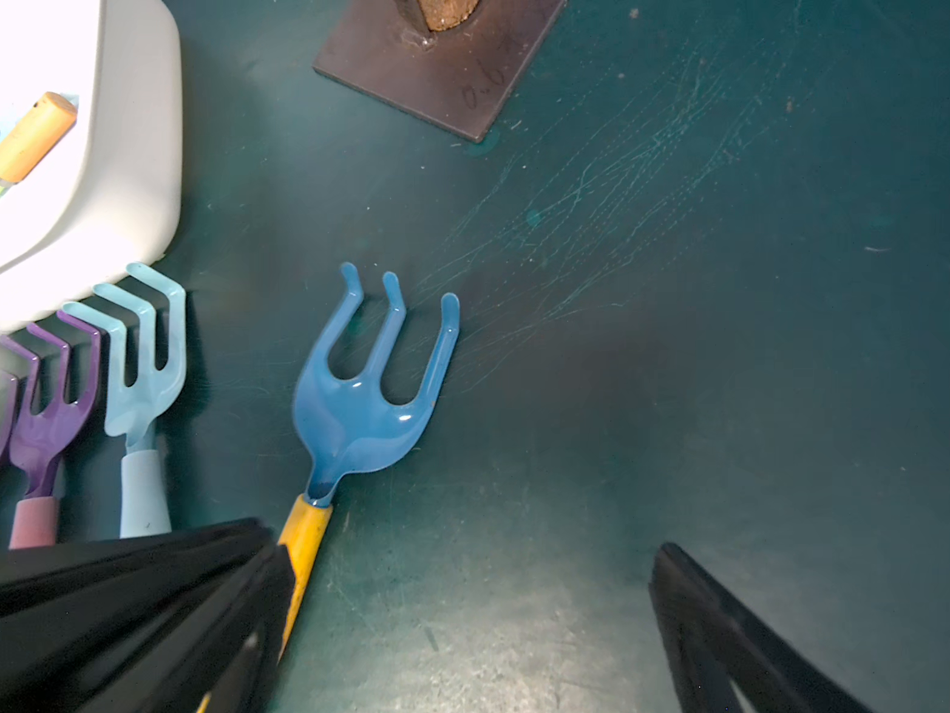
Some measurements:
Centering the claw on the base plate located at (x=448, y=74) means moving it one centimetre left and twelve centimetres up.
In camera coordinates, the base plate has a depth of twenty-five centimetres.
